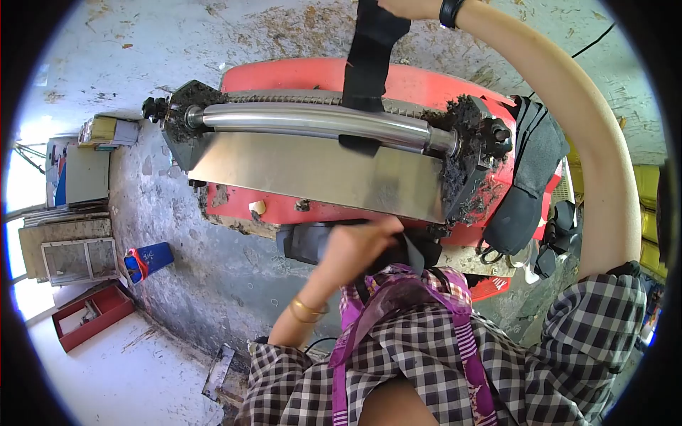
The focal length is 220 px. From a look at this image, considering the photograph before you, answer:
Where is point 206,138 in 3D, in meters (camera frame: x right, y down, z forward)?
(-0.295, -0.161, 0.391)

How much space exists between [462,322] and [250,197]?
0.557 metres

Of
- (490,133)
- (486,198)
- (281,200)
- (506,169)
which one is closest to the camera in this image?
(490,133)

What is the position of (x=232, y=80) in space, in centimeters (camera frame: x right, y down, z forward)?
(-33.3, -40.0, 51.3)

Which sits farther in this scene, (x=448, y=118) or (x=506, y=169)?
(x=448, y=118)

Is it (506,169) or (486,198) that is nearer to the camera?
(506,169)

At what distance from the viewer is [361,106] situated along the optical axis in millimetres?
342

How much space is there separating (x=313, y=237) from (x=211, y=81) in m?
1.118

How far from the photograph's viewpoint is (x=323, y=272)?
30.1cm

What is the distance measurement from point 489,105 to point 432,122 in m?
0.114

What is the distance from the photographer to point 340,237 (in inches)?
11.63

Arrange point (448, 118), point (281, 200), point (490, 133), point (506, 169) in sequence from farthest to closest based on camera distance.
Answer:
point (281, 200) > point (448, 118) > point (506, 169) > point (490, 133)

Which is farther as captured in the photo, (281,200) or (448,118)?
(281,200)

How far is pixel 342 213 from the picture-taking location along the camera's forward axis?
53.6cm

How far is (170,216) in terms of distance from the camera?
1426mm

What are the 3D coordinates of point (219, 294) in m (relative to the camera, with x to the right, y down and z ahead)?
(-0.974, 0.649, 1.451)

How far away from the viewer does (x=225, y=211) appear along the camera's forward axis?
586mm

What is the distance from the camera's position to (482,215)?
11.11 inches

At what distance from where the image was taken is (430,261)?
1.677 feet

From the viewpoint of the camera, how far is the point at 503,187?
23.6 centimetres

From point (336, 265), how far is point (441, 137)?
0.761 feet

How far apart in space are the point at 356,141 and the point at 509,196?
0.258 m

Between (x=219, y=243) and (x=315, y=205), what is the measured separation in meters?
1.204
